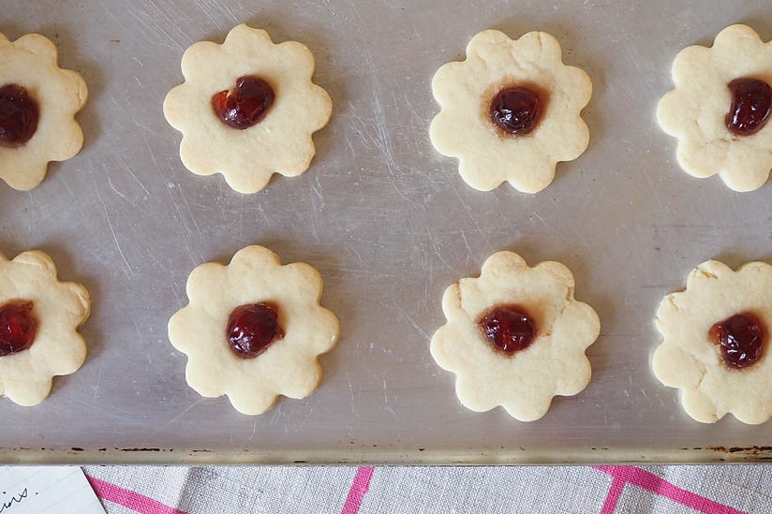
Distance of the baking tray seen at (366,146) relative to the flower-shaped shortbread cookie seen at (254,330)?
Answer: 3.1 inches.
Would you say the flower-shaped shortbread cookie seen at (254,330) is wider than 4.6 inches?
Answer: No.
